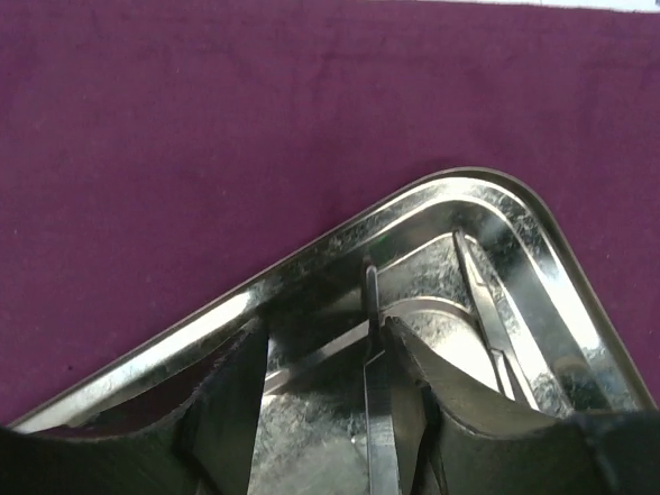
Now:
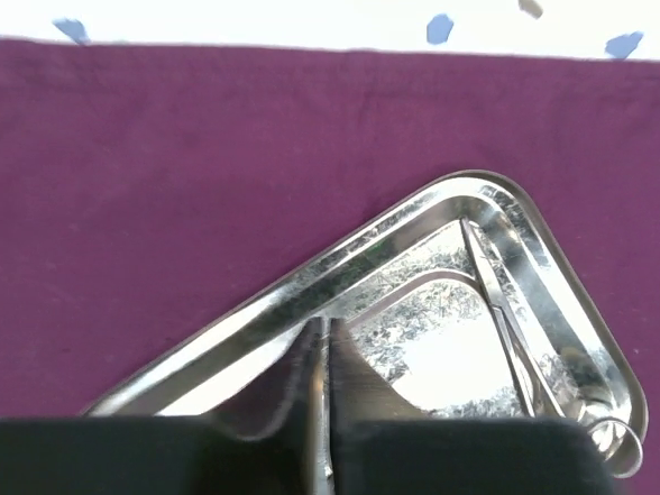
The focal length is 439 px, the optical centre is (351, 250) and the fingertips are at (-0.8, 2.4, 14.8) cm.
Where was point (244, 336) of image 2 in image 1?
[167, 371]
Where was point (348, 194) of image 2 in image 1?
[301, 192]
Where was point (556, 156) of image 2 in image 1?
[583, 148]
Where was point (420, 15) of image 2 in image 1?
out of view
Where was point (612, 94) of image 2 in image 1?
out of view
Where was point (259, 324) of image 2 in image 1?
[187, 358]
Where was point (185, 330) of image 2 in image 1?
[94, 359]
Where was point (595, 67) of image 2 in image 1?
[643, 23]
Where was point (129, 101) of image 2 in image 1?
[14, 59]
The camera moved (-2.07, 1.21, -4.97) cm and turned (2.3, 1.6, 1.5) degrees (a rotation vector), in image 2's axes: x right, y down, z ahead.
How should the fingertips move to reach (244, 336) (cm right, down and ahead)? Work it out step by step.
Same point in image 1: (167, 371)
Lens distortion: small
Without the rotation = (167, 371) rotated by (-2.3, -1.6, -1.5) degrees = (154, 397)
Parallax in x = 154 - 244 = -90 px
Pixels from centre = 154 - 351 = -197 px
Depth = (focal length × move right - pixels from centre × move ahead) / parallax = (439 × (-2.07) - (-197) × (-4.97)) / (-90) = (-908.73 - 979.09) / (-90) = -1887.82 / (-90) = 21.0 cm
Right of the camera = (x - centre x) × depth / focal length = (244 - 351) × 21.0 / 439 = -5.1 cm
Down from the camera = (y - centre y) × depth / focal length = (336 - 250) × 21.0 / 439 = 4.1 cm
Offset = (right, down, depth) - fingertips = (-5.1, 4.1, 21.0) - (-0.8, 2.4, 14.8) = (-4.3, 1.7, 6.2) cm
Between the fingers? no
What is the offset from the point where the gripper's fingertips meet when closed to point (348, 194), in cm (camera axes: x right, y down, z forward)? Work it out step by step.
Same point in image 1: (301, 192)
Lens distortion: small
Without the rotation = (301, 192) rotated by (-2.3, -1.6, -1.5) degrees = (288, 211)
Parallax in x = 288 - 348 = -60 px
Pixels from centre = 288 - 351 = -63 px
Depth = (focal length × move right - pixels from centre × move ahead) / parallax = (439 × (-2.07) - (-63) × (-4.97)) / (-60) = (-908.73 - 313.11) / (-60) = -1221.84 / (-60) = 20.4 cm
Right of the camera = (x - centre x) × depth / focal length = (348 - 351) × 20.4 / 439 = -0.1 cm
Down from the camera = (y - centre y) × depth / focal length = (194 - 250) × 20.4 / 439 = -2.6 cm
Offset = (right, down, depth) - fingertips = (-0.1, -2.6, 20.4) - (-0.8, 2.4, 14.8) = (0.7, -5.0, 5.6) cm
Between the fingers? no
